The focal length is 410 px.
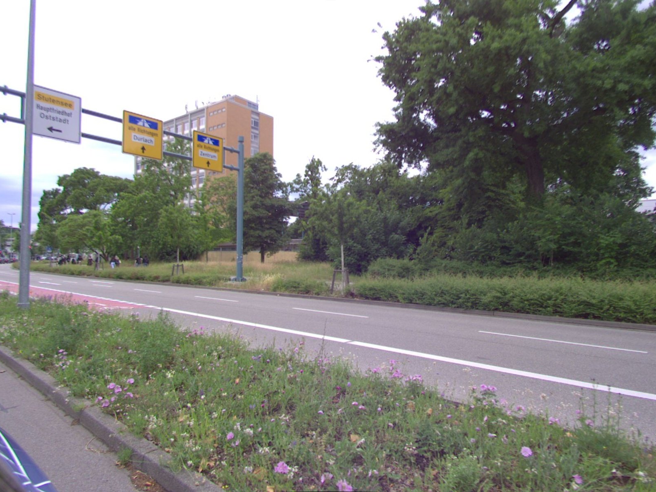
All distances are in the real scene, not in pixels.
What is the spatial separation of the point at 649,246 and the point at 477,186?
7.95 metres

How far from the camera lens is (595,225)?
17.2m

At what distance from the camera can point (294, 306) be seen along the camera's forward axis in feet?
44.1

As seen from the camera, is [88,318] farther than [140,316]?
No

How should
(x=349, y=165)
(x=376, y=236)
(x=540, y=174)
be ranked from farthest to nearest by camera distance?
1. (x=349, y=165)
2. (x=376, y=236)
3. (x=540, y=174)

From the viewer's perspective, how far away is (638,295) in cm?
971

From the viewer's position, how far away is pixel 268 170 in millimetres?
38050

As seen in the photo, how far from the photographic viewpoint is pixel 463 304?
485 inches

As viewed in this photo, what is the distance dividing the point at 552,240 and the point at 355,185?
52.6 ft

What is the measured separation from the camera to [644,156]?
32.8 meters

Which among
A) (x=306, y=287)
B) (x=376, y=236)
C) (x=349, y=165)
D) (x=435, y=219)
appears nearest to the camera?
(x=306, y=287)

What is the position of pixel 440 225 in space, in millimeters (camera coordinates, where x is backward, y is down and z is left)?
(-30833, -1492, -8547)

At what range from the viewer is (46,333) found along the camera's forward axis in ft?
22.7

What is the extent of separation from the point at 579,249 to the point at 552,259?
1118 millimetres

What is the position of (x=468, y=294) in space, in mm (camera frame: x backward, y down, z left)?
(-12286, 1413, -4238)

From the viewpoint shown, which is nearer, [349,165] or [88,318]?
[88,318]

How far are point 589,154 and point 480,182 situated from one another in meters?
5.90

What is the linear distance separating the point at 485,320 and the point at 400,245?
1821 centimetres

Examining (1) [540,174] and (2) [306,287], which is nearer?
(2) [306,287]

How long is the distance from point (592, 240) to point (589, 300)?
23.3 ft

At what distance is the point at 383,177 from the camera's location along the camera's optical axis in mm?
40163

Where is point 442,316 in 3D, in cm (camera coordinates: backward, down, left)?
(-1124, 189, -316)

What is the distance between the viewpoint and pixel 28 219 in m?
10.0
